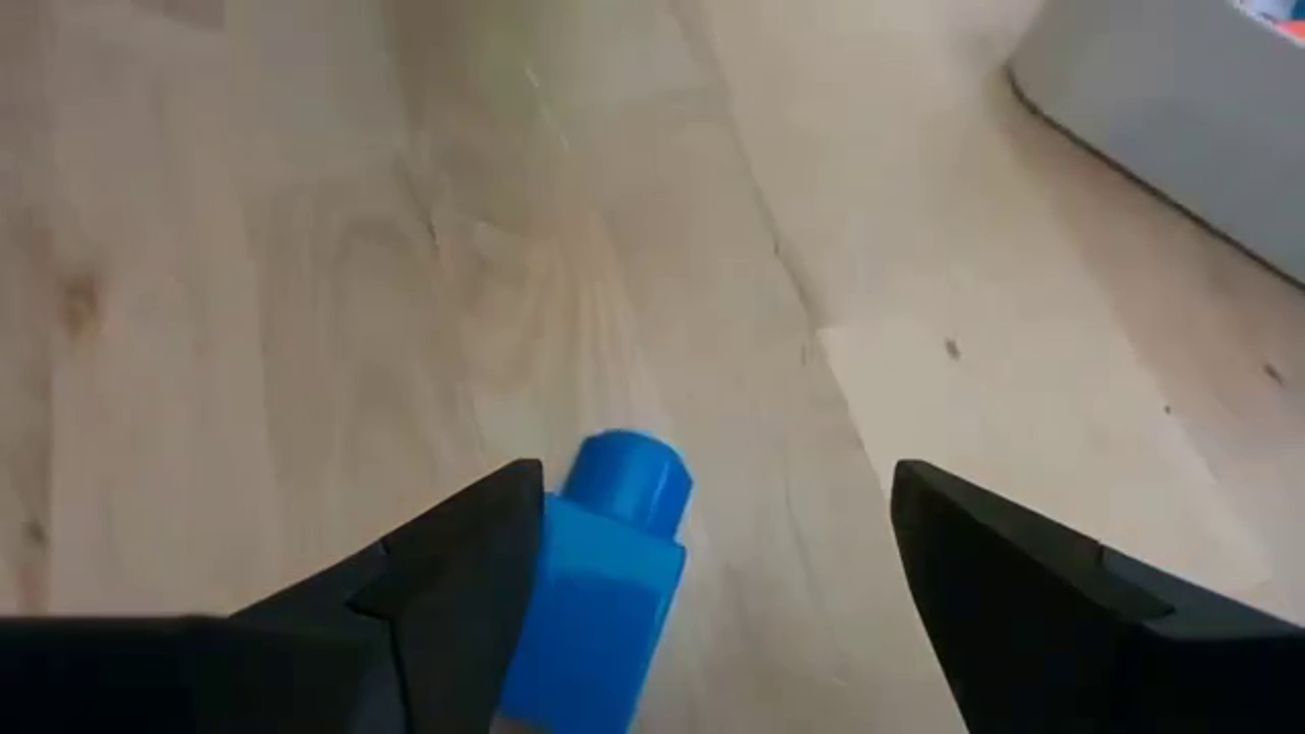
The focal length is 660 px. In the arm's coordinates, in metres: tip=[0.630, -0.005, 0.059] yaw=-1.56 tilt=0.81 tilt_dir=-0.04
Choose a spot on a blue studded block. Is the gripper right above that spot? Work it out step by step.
Blue studded block: pixel (608, 549)
Going straight down, the gripper lands at: (687, 544)
Gap right in the picture ≈ -0.018 m
Gap up in the picture ≈ -0.008 m
Picture right, in the arm's axes = (cos(yaw), sin(yaw)) = (cos(-1.56), sin(-1.56)) = (0.011, -1.000)
Picture up, in the arm's axes = (-sin(yaw), cos(yaw)) = (1.000, 0.011)
Move = gap right · picture right + gap up · picture up = -0.018 · (0.011, -1.000) + (-0.008) · (1.000, 0.011) = (-0.008, 0.018) m
Goal = tip + move = (0.630, -0.005) + (-0.008, 0.018) = (0.622, 0.013) m
Distance to move = √((-0.008)² + 0.018²) = 0.01970 m
Lined up (within 0.02 m)? 0.01970 < 0.02, so yes
